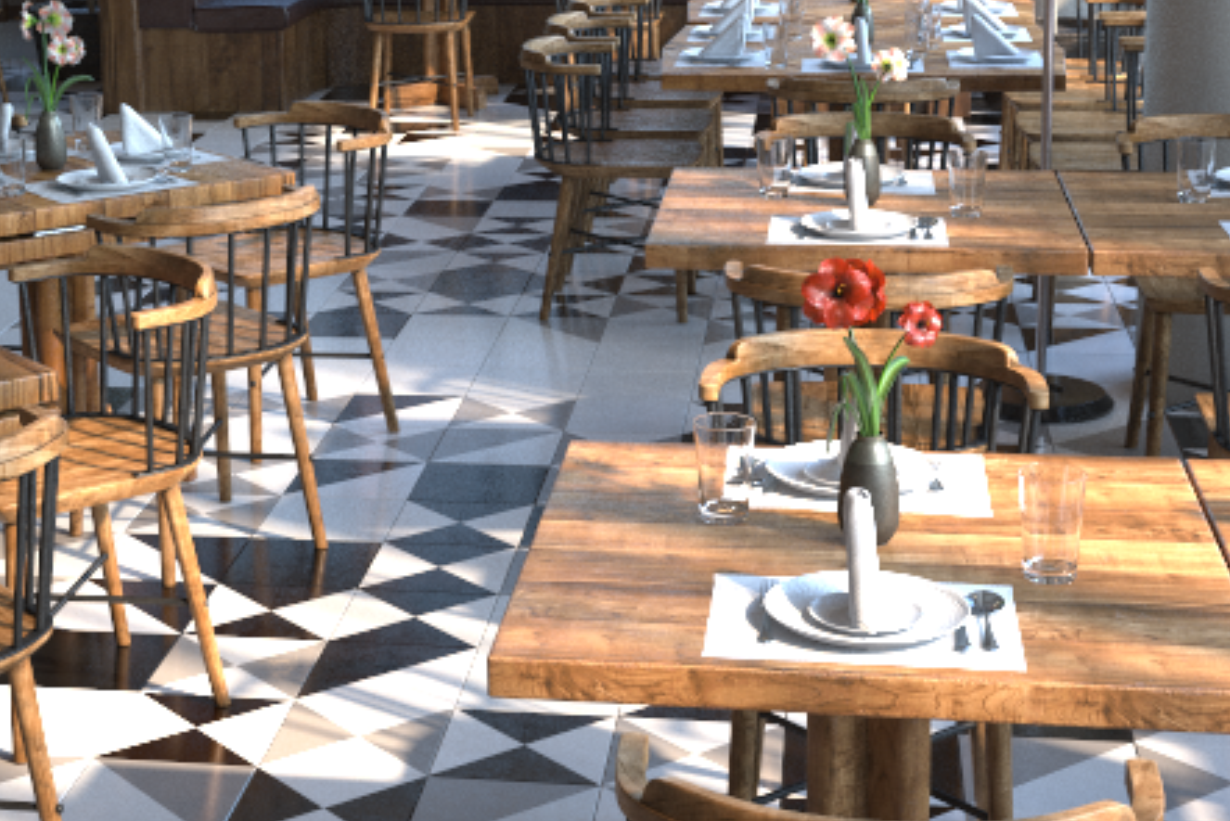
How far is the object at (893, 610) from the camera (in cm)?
283.4
